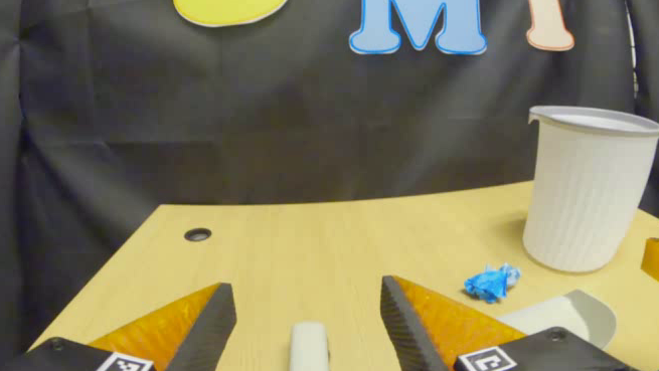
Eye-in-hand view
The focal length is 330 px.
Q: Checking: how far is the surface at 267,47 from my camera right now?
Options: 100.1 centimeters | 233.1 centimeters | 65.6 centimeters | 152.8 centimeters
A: 65.6 centimeters
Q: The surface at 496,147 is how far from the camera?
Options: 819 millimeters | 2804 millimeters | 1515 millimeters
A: 819 millimeters
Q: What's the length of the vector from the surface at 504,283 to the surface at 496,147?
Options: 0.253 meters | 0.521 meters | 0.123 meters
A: 0.521 meters
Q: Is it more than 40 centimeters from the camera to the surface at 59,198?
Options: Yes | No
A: Yes
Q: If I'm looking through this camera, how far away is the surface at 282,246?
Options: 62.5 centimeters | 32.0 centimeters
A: 62.5 centimeters
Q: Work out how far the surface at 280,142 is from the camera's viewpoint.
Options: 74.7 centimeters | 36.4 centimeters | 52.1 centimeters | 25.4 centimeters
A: 74.7 centimeters
